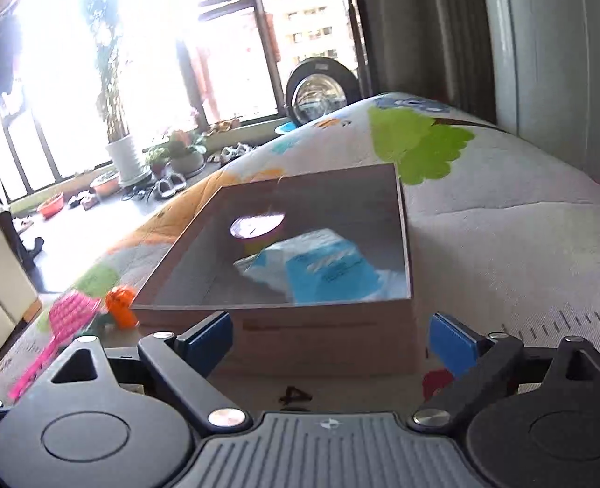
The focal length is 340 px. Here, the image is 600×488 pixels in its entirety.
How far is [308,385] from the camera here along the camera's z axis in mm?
223

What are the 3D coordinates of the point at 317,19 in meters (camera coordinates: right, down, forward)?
(0.094, -1.623, 2.138)

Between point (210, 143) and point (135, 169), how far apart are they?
0.68 m

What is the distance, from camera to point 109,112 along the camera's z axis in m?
2.37

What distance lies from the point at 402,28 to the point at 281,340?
76.7 centimetres

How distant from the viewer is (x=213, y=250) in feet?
1.14

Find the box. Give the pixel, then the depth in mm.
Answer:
[325, 338], 206 mm

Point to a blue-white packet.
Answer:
(325, 268)

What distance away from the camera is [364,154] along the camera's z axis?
488 mm

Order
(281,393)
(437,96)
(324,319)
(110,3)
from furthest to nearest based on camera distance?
(110,3), (437,96), (281,393), (324,319)

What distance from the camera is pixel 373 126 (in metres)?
0.54

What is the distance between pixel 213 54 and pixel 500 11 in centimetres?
253.6

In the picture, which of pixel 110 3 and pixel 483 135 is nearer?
pixel 483 135

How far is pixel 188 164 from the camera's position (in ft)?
8.09

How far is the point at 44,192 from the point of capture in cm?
313.0

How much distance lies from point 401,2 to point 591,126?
50.5 cm

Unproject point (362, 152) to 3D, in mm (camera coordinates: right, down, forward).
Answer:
(91, -136, 494)

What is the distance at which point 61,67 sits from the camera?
7.974 ft

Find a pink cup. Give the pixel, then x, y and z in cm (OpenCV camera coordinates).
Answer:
(257, 226), at (-4.1, -1.7, 33.7)
